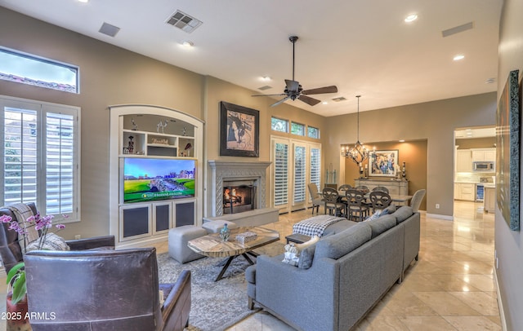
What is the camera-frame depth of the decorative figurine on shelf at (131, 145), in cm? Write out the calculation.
Edge pixels: (131, 135), (130, 153)
Real size across the view ≈ 35.3 cm
Apparent size = √((131 − 130)² + (153 − 135)²) = 18 px
Focal length ≈ 230 px
Distance from the camera = focal length × real size / apparent size = 230 × 35.3 / 18 = 451.1 cm
